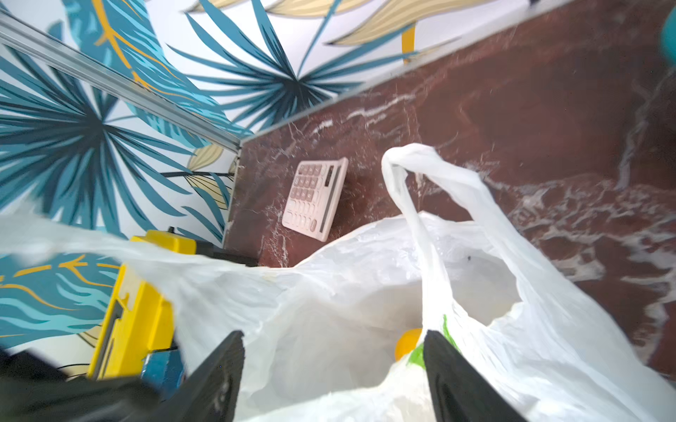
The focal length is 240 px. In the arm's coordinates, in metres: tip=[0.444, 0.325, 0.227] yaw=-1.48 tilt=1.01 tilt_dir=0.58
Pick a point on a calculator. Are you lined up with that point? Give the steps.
Calculator: pixel (320, 176)
Going straight down, the gripper lands at: (452, 323)
Offset right in the image ≈ -0.161 m
Offset up in the image ≈ 0.202 m
Image right, in the arm's axes = (cos(yaw), sin(yaw)) = (cos(-1.48), sin(-1.48)) = (0.091, -0.996)
Image up, in the arm's axes = (-sin(yaw), cos(yaw)) = (0.996, 0.091)
Move = offset right × image right + offset up × image up = -0.161 × (0.091, -0.996) + 0.202 × (0.996, 0.091) = (0.187, 0.179) m
Target = tip + move = (0.444, 0.325) + (0.187, 0.179) = (0.631, 0.504) m
Distance to move = √(0.187² + 0.179²) = 0.259 m
Lined up (within 0.02 m)? 0.259 ≥ 0.02, so no
